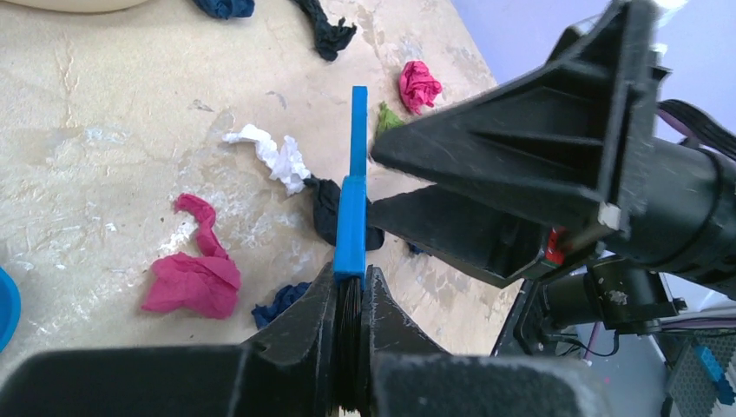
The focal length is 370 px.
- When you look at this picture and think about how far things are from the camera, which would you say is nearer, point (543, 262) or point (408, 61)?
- Point (543, 262)
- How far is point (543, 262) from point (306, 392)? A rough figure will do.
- 0.14 metres
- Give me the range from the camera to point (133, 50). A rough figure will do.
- 0.25 metres
